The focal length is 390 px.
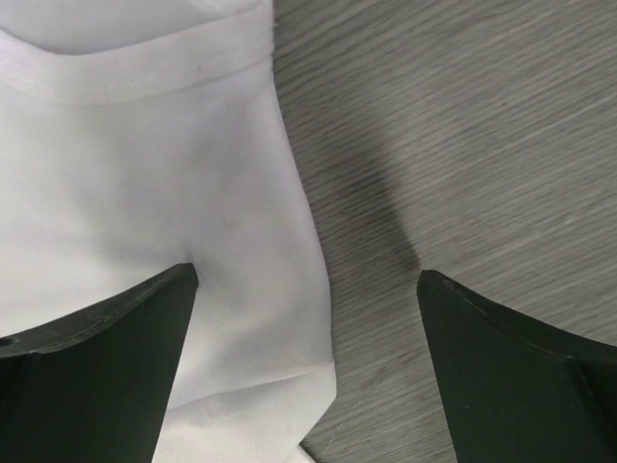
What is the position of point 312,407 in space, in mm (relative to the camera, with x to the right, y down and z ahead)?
(2, 81, 178)

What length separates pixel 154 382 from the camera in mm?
113

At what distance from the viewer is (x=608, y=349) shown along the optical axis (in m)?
0.07

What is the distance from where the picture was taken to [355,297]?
16.0 cm

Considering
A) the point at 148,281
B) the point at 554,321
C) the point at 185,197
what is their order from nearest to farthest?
the point at 148,281 → the point at 185,197 → the point at 554,321

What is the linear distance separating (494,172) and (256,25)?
0.10 m

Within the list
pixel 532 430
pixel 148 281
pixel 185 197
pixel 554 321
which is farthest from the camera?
pixel 554 321

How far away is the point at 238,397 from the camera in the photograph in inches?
6.88

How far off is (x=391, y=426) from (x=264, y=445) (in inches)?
2.41

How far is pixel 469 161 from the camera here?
0.470 ft

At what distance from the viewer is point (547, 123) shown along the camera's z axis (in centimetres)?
13.9

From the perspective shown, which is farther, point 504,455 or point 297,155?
point 297,155

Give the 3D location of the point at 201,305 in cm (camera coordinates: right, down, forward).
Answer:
(-4.4, 3.1, 16.0)

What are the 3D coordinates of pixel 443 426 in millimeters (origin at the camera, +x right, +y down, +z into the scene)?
(65, 93, 183)

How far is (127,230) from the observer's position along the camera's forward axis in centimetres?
14.8

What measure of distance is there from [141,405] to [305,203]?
8.4 cm

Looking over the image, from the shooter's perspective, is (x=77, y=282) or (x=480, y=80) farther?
(x=77, y=282)

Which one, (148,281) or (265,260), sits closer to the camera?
(148,281)

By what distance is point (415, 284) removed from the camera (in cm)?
15.9

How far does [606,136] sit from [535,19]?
0.05m

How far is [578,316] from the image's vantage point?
16.6 cm

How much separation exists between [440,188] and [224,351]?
0.365ft

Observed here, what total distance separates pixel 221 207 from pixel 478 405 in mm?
105
